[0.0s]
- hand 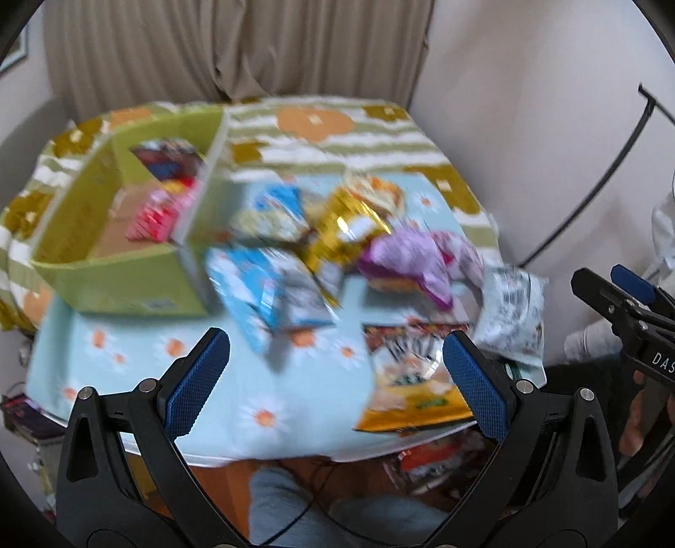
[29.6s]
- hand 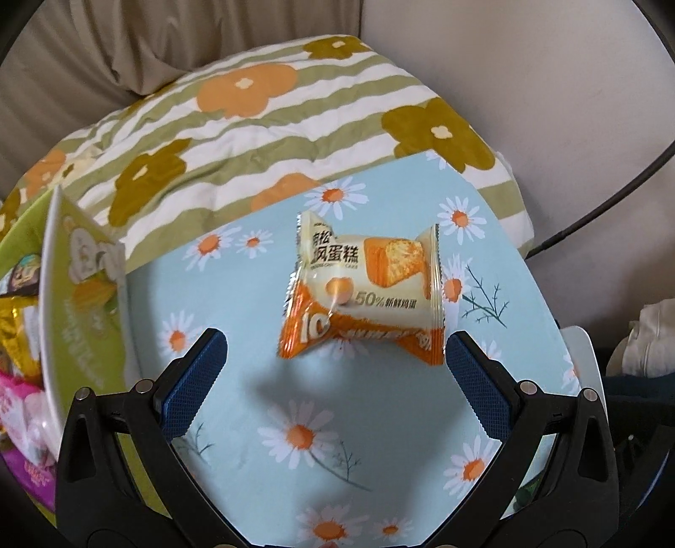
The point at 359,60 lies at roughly 64.4 cm from the camera.
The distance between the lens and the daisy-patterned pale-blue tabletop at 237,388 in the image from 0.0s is 23.0 cm.
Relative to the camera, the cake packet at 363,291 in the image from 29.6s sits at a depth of 15.6 cm.
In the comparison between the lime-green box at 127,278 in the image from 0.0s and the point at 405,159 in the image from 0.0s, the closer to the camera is the lime-green box at 127,278 in the image from 0.0s.
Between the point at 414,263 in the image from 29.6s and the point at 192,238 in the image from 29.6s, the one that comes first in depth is the point at 414,263 in the image from 29.6s.
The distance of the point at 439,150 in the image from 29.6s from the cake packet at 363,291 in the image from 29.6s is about 47.6 cm.
